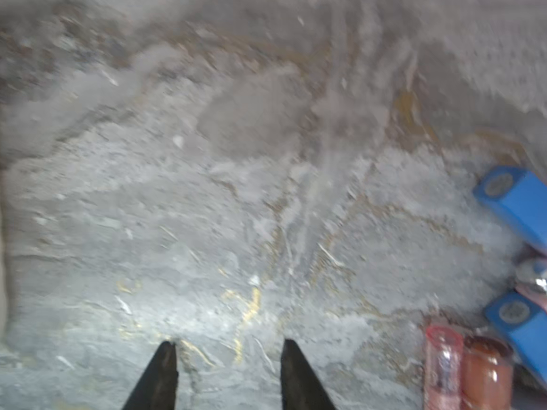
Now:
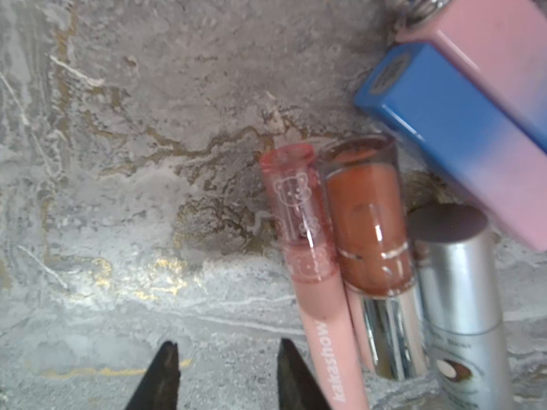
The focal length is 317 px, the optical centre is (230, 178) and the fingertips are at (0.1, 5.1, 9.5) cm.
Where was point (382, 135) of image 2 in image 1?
[504, 342]
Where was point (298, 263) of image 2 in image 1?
[436, 400]
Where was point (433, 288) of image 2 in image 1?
out of view
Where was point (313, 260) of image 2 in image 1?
[448, 403]
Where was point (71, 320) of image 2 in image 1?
[267, 393]
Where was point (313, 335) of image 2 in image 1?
out of view
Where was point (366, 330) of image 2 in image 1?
out of view
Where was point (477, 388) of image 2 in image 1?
out of view
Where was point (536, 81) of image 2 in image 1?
out of view
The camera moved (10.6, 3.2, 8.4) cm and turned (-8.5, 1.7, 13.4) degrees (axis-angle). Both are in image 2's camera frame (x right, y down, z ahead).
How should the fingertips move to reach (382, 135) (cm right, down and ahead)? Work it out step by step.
In image 1: (504, 342)
Lens distortion: small
Without the rotation = (504, 342) rotated by (8.5, -1.7, -13.4) degrees = (499, 223)
Parallax in x = 499 - 382 = 117 px
Pixels from centre = 499 - 230 = 269 px
Depth = (focal length · move right - pixels from centre · move ahead) / parallax = (317 · 10.6 - 269 · 8.4) / 117 = (3360.2 - 2259.6) / 117 = 1100.6 / 117 = 9.4 cm
Right of the camera = (x - centre x) · depth / focal length = (382 - 230) · 9.4 / 317 = 4.5 cm
Down from the camera = (y - centre y) · depth / focal length = (135 - 178) · 9.4 / 317 = -1.3 cm
From the fingertips = (right, down, depth) - fingertips = (4.5, -1.3, 9.4) - (0.1, 5.1, 9.5) = (4.4, -6.4, -0.1) cm
Between the fingers? no
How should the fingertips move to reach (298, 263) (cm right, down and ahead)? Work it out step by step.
In image 1: (436, 400)
Lens distortion: small
Without the rotation = (436, 400) rotated by (8.5, -1.7, -13.4) degrees = (445, 287)
Parallax in x = 445 - 298 = 147 px
Pixels from centre = 445 - 230 = 215 px
Depth = (focal length · move right - pixels from centre · move ahead) / parallax = (317 · 10.6 - 215 · 8.4) / 147 = (3360.2 - 1806) / 147 = 1554.2 / 147 = 10.6 cm
Right of the camera ≈ 2.2 cm
Down from the camera ≈ 2.6 cm
From the fingertips = (right, down, depth) - fingertips = (2.2, 2.6, 10.6) - (0.1, 5.1, 9.5) = (2.1, -2.5, 1.1) cm
Between the fingers? no
